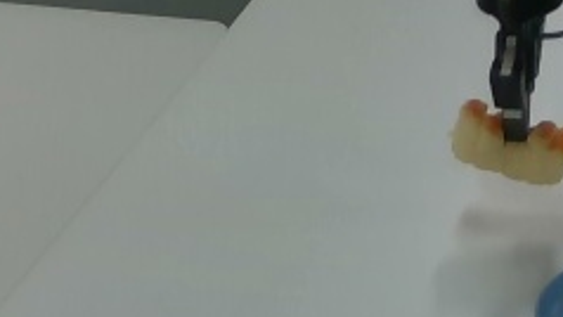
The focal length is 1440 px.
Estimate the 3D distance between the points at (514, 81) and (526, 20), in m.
0.052
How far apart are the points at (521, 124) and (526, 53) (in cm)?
7.8
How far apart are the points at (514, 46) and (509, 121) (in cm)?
8.6
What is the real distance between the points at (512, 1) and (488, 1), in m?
0.022
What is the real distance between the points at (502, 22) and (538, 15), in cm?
3.0
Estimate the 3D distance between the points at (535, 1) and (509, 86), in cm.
7.3
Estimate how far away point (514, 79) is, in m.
1.221
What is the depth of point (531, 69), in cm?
125.7
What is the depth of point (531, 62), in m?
1.253
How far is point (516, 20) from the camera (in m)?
1.214
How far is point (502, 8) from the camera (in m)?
1.213
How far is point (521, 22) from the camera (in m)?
1.215
